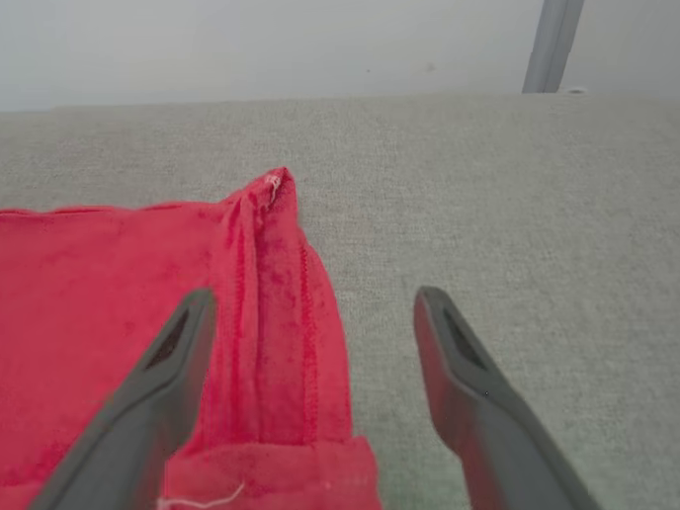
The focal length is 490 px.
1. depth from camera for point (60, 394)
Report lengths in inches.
6.9
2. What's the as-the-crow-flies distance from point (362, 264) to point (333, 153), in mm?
95
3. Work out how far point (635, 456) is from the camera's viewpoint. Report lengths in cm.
17.1
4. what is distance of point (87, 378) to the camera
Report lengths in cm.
18.0
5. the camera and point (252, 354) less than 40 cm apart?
yep
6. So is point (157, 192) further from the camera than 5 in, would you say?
yep
